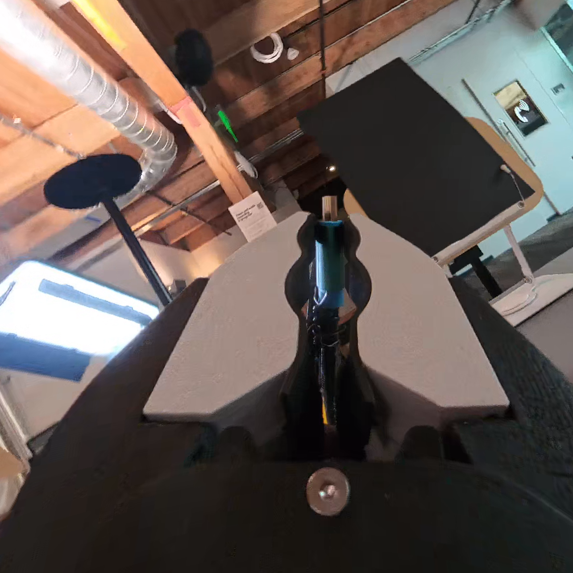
I'm checking: point 405,303 further than 63 millimeters from the camera? True or false? True
I'm checking: point 184,37 further than 5600 millimeters from the camera? True or false? False
I'm checking: point 209,26 further than 1300 millimeters from the camera? True or false? True
I'm checking: point 132,118 further than 5000 millimeters from the camera? True or false? False
I'm checking: point 400,208 further than 1400 millimeters from the camera? True or false? False
